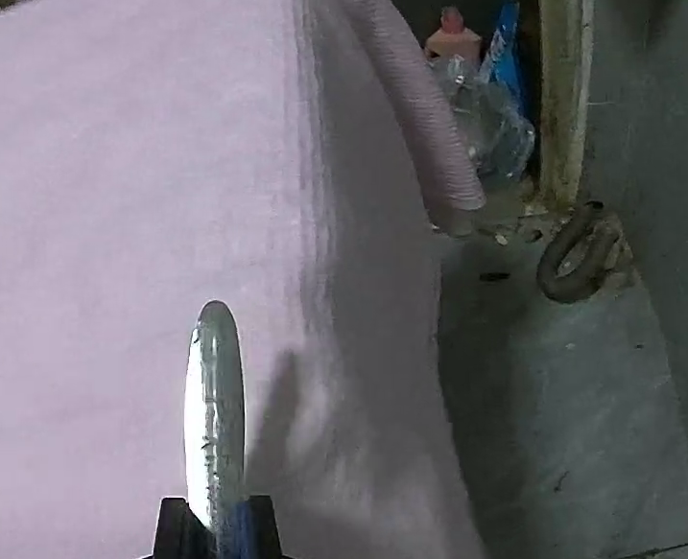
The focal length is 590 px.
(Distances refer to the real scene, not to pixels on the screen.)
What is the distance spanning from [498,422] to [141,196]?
0.748m

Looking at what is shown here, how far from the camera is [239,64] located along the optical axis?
0.754 ft

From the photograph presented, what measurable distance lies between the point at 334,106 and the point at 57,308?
5.10 inches

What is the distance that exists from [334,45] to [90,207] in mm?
136

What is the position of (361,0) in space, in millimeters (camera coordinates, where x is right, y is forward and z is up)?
(20, 361, 184)

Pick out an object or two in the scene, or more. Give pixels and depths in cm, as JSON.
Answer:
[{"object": "table", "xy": [394, 256], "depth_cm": 23.2}]

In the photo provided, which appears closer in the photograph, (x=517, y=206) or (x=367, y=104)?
(x=367, y=104)

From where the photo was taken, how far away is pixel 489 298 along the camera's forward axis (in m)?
0.957

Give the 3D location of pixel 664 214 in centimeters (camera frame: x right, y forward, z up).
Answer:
(48.5, 78.9, 11.1)

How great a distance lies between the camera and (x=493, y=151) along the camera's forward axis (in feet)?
3.133

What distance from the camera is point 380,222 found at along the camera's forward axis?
0.227 meters

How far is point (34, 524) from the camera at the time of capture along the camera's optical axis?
13.3 cm

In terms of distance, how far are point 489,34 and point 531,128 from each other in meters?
0.303

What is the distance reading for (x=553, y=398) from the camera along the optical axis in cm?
84.5

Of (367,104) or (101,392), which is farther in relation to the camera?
(367,104)

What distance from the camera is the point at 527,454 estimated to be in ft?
2.642

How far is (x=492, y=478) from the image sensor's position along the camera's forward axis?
795 mm

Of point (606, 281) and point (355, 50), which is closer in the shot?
point (355, 50)
